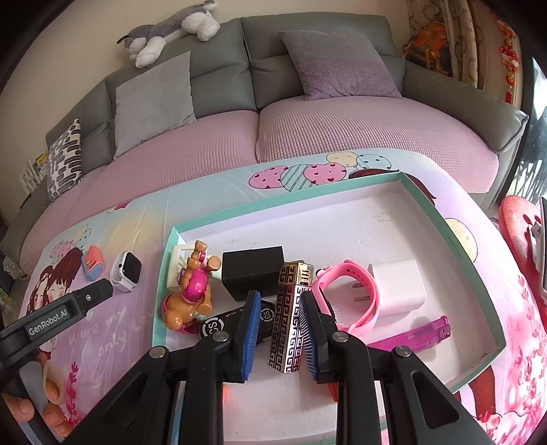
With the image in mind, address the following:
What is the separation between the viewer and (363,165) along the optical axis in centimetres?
29.0

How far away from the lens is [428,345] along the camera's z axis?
12.0cm

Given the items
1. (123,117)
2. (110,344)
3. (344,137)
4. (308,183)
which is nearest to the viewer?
(110,344)

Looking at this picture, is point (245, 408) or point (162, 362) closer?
point (162, 362)

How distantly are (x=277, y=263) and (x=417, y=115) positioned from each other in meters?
0.659

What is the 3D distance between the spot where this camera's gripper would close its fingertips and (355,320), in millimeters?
74

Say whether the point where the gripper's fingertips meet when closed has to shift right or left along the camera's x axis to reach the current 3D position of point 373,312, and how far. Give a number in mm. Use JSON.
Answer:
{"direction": "right", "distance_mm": 62}

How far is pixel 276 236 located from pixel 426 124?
556 mm

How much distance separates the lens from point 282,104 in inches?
25.45

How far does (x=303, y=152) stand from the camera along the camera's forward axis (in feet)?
1.321

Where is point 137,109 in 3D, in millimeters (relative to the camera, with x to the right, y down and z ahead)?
(-567, -537, 582)

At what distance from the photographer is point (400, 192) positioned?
0.743 ft

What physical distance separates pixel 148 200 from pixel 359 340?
0.408 meters

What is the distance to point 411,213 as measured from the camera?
0.689 ft

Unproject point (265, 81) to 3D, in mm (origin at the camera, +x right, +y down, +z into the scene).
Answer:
(-51, -666, 689)

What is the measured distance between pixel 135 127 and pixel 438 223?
959mm

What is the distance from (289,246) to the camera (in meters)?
0.215

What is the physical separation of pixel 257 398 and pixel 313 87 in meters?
0.807

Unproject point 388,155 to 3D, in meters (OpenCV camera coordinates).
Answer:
(0.193, -0.149, 0.304)

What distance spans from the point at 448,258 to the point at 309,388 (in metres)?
0.179

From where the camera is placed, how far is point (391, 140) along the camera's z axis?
14.62 inches

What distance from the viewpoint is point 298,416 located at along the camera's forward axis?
0.117m

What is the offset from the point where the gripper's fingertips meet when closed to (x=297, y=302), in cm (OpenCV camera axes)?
(1.2, 0.4, 0.5)

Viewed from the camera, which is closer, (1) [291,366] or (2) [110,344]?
(1) [291,366]

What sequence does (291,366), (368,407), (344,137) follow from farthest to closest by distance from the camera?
(344,137) → (291,366) → (368,407)

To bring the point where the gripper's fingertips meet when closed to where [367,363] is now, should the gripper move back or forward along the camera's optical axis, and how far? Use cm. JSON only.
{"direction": "back", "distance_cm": 7.1}

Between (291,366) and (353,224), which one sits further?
(353,224)
